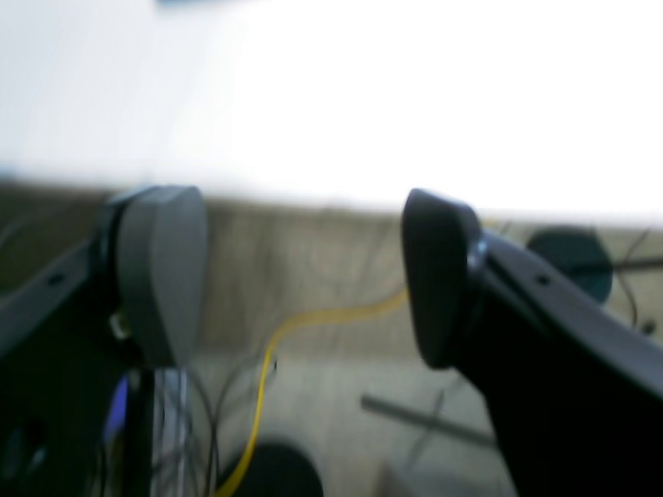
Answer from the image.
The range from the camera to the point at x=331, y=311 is 93.6 centimeters.
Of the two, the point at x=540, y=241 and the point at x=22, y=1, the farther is the point at x=540, y=241.
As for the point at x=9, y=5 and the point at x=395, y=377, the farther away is the point at x=395, y=377.
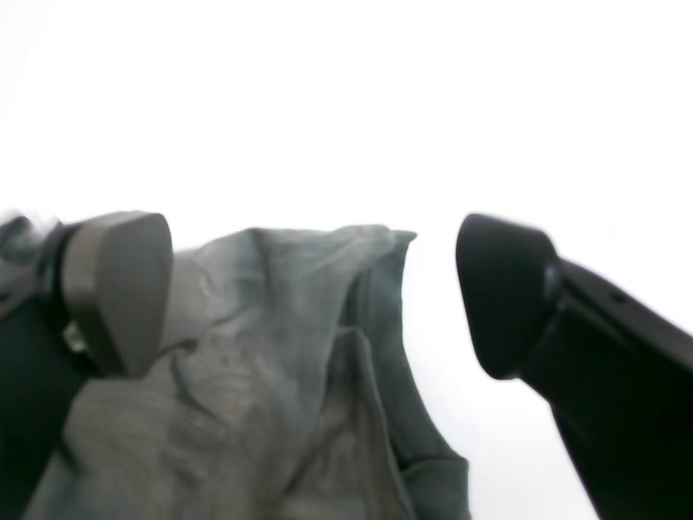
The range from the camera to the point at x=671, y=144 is 24.1 centimeters.
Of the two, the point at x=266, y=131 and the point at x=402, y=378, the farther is the point at x=266, y=131.
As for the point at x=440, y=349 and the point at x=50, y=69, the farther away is the point at x=50, y=69.
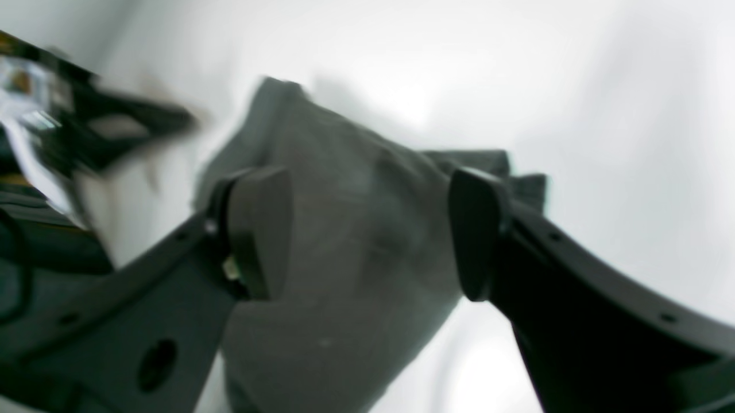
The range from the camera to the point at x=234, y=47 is 41.0 centimeters.
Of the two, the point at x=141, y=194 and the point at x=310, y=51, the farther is the point at x=141, y=194.
